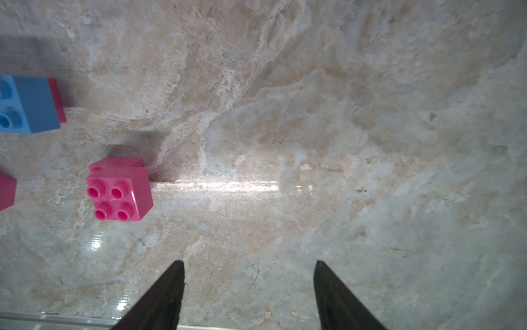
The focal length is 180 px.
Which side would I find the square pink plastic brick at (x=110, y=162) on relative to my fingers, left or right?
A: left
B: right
A: left
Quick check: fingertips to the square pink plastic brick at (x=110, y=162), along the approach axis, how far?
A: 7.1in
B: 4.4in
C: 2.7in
C: 2.7in
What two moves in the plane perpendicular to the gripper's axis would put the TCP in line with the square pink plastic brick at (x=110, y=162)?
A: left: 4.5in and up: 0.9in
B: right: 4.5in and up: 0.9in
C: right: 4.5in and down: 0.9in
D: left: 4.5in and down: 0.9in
A: left: 4.5in and up: 0.9in
